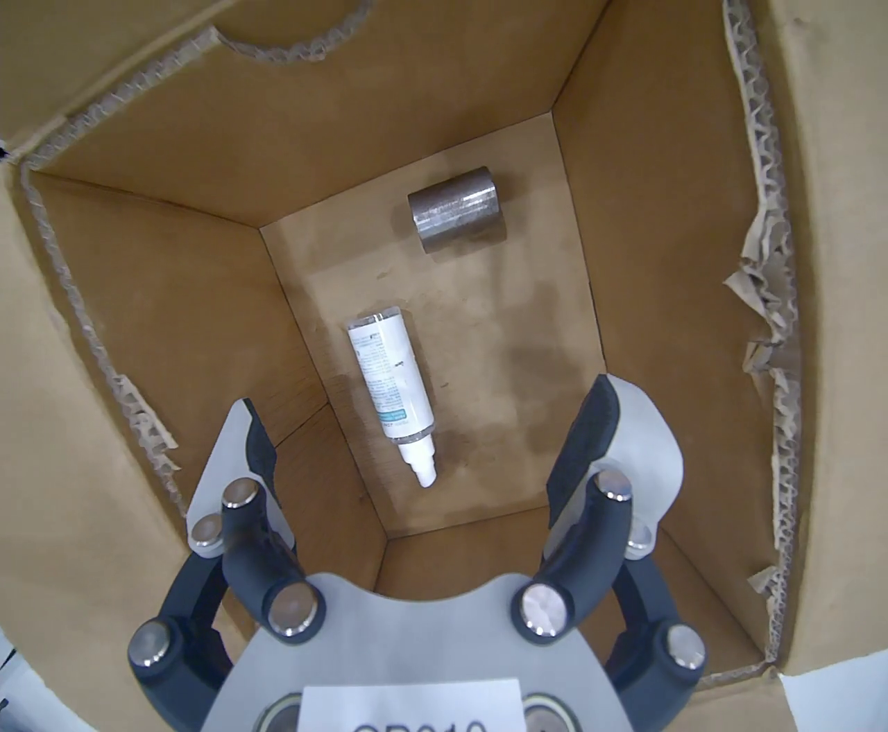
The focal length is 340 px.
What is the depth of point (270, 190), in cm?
19.4
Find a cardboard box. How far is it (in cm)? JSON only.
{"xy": [173, 292], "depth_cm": 15.9}
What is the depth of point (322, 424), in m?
0.262
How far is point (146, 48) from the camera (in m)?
0.083
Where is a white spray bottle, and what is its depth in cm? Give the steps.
Location: (395, 380)
Endpoints: (375, 408), (426, 391)
Size in pixels = √((426 - 375)² + (408 - 391)²) = 54 px
True size ≈ 3.8 cm
Depth = focal length · true size / size in pixels = 340 · 3.8 / 54 = 23.9 cm
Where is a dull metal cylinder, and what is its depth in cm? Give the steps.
Location: (458, 208)
Endpoints: (414, 224), (497, 194)
Size in pixels = √((497 - 414)² + (224 - 194)²) = 88 px
True size ≈ 5.3 cm
Depth = focal length · true size / size in pixels = 340 · 5.3 / 88 = 20.5 cm
